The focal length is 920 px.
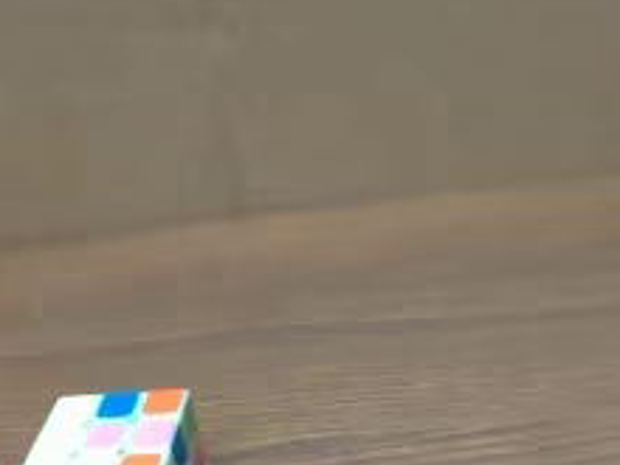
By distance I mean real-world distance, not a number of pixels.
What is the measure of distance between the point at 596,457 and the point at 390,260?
21.0cm

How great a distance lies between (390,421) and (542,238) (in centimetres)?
19.1

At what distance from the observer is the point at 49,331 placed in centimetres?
54.4

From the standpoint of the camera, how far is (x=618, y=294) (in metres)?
0.488

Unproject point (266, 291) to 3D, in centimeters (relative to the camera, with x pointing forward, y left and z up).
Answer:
(55.0, 2.7, -3.6)

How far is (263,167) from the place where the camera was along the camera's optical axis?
2.036 ft

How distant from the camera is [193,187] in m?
0.628

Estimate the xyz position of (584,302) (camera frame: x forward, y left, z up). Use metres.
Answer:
(0.484, -0.142, -0.037)

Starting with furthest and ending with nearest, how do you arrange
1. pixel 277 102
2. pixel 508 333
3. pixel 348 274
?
1. pixel 277 102
2. pixel 348 274
3. pixel 508 333

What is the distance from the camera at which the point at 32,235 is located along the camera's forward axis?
648mm

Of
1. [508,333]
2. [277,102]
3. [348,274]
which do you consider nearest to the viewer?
[508,333]

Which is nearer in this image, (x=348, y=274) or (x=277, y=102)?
(x=348, y=274)

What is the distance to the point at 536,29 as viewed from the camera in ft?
1.897

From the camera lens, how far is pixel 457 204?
2.025 ft

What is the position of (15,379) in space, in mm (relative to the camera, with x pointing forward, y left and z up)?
(501, 164, -82)

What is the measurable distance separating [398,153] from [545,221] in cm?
10.5

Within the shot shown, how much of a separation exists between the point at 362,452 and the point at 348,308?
126mm

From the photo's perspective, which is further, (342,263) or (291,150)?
(291,150)

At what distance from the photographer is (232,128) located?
609 millimetres

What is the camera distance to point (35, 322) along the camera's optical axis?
557mm

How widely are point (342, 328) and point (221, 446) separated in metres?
0.108

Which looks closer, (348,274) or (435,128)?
(348,274)

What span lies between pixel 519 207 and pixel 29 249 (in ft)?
1.127
